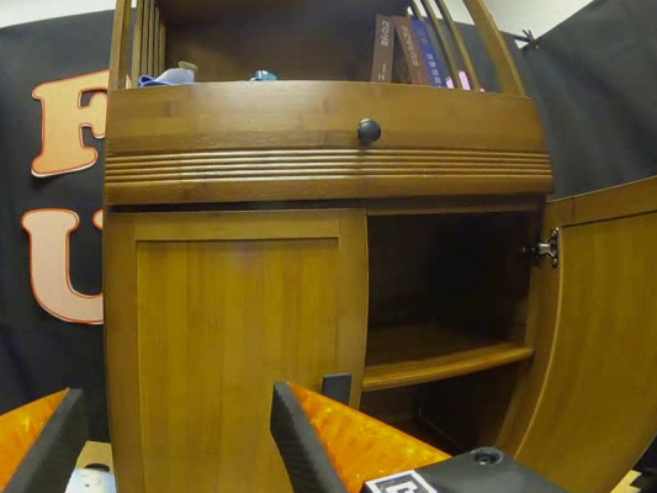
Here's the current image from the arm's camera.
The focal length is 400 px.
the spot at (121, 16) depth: 0.395 metres
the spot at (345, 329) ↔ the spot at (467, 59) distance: 0.563 metres
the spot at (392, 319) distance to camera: 0.815 metres
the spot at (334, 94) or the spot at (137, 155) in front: the spot at (137, 155)
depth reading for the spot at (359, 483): 0.090 metres
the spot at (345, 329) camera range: 0.419 metres
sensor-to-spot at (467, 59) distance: 0.618 metres
